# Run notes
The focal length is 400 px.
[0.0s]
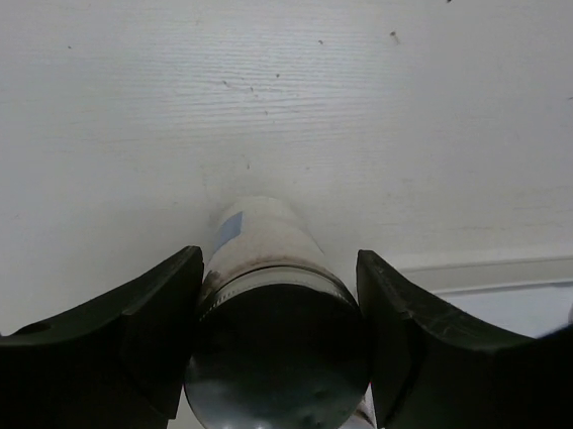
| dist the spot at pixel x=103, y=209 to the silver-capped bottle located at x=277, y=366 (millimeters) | 219 |
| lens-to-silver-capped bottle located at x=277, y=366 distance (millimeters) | 114 |
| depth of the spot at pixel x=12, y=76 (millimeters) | 265 |
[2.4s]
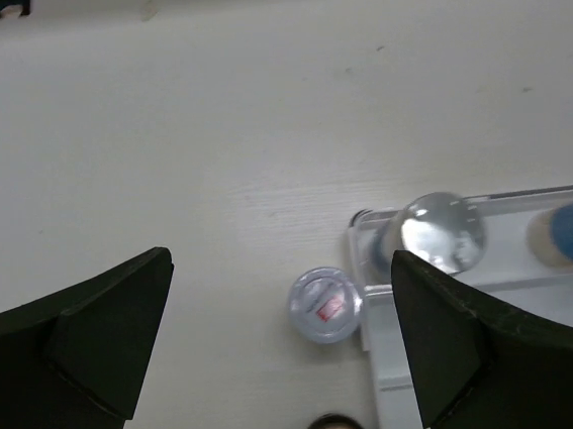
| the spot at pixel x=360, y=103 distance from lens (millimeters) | 458 |
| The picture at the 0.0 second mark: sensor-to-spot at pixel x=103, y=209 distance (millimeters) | 285 |
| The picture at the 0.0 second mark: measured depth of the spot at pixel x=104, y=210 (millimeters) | 285 |
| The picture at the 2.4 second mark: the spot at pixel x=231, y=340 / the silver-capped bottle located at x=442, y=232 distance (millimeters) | 246 |
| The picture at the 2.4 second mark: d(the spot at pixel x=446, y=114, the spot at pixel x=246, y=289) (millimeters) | 299 |
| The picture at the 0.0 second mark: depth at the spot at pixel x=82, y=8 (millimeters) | 262 |
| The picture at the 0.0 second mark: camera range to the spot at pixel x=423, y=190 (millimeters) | 307 |
